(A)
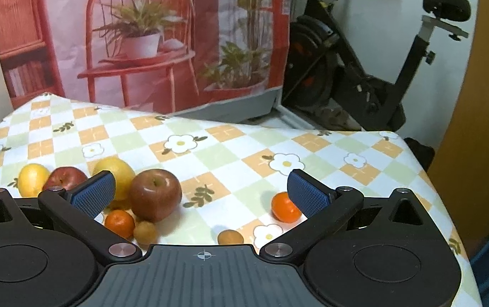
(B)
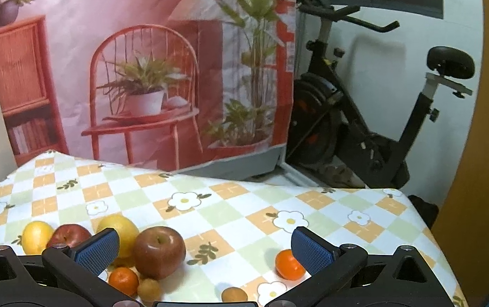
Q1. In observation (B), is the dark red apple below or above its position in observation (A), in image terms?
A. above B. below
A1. B

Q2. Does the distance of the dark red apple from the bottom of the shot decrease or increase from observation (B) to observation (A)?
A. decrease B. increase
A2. B

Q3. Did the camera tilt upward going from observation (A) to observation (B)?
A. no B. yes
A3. B

